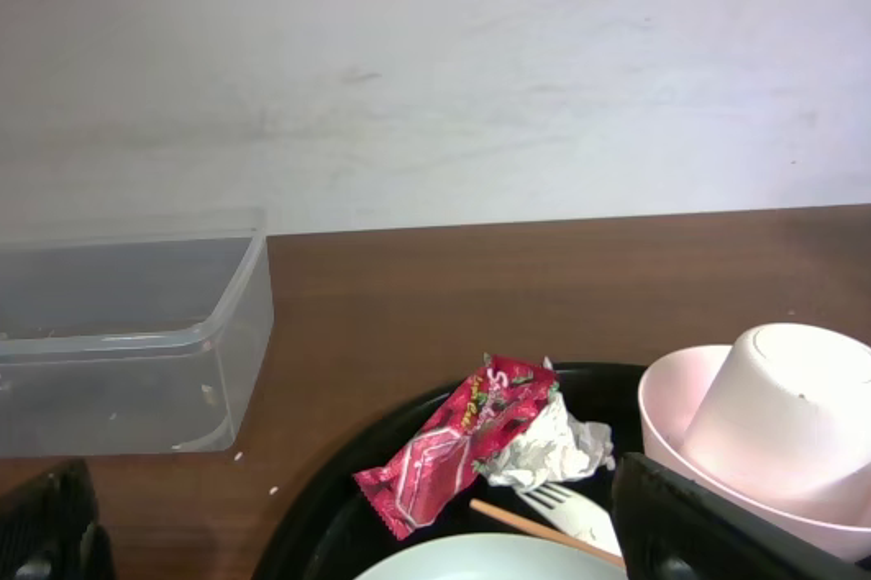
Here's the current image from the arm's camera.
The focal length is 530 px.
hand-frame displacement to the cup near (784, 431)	right by 0.180 metres / down by 0.077 metres / forward by 0.104 metres
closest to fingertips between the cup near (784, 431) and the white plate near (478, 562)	the white plate
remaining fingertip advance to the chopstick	0.115 metres
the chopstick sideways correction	right by 0.083 metres
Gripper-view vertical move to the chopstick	down
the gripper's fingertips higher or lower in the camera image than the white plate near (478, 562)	higher
